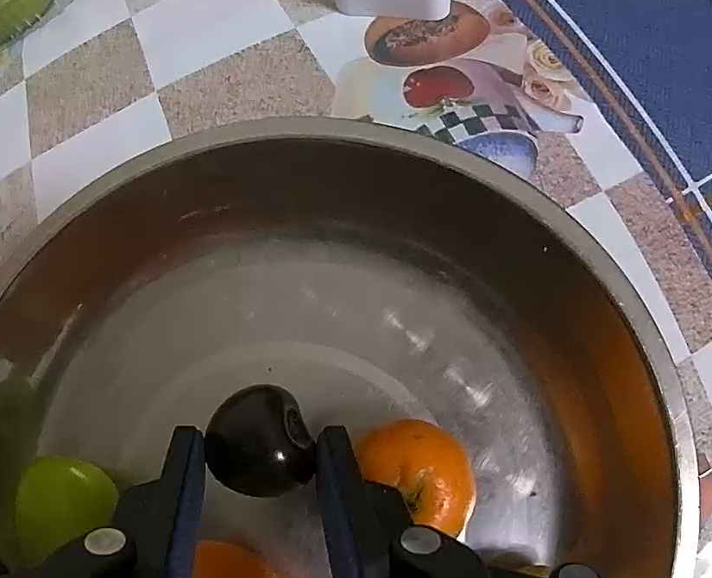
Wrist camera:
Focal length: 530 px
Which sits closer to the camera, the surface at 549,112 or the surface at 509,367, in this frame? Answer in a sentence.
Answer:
That's the surface at 509,367.
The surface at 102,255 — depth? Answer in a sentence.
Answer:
Its depth is about 0.159 meters.
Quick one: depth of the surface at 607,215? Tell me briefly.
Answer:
Around 0.164 meters.
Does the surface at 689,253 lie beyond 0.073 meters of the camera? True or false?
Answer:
true
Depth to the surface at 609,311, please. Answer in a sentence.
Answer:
I'd estimate 0.126 meters.
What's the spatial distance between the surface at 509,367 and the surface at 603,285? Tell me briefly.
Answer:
About 0.039 meters, straight-line.
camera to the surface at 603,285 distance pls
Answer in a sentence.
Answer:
I'd say 0.126 meters.
